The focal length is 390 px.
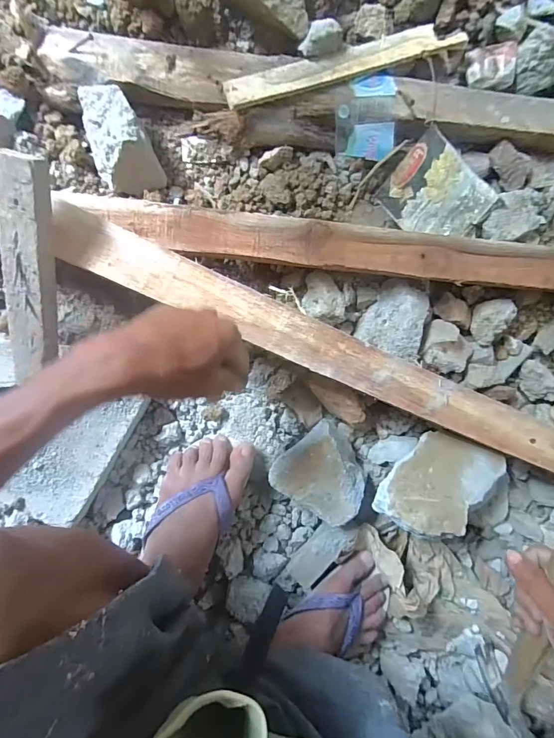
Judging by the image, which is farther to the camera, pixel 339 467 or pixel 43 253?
pixel 339 467

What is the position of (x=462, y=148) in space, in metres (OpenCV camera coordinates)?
(0.253, -0.300, 0.534)

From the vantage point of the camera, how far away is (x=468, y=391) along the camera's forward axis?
0.46 m

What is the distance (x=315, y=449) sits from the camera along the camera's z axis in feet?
1.63

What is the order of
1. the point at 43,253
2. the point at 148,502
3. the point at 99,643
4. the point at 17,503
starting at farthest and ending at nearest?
1. the point at 148,502
2. the point at 17,503
3. the point at 43,253
4. the point at 99,643

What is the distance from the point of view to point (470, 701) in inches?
20.65

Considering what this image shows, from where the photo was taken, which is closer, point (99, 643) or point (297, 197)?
point (99, 643)

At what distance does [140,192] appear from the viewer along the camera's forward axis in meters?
0.51

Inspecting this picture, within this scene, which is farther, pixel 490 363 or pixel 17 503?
pixel 490 363

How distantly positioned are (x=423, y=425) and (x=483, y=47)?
50.0cm

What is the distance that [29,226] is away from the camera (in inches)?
14.16

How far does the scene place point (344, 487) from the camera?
504mm

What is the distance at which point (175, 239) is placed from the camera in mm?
453

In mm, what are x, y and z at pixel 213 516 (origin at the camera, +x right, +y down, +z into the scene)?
(-78, 181, 482)

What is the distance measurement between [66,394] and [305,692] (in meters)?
0.30

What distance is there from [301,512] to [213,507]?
0.508 feet

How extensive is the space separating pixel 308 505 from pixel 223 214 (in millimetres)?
374

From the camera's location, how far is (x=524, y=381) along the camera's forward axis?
0.57 meters

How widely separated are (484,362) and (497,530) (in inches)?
10.48

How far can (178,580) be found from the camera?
0.33 meters

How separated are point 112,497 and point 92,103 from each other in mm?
484

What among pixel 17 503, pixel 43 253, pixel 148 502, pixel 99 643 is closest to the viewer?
pixel 99 643

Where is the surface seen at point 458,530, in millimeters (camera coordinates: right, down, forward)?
(219, 195, 474)
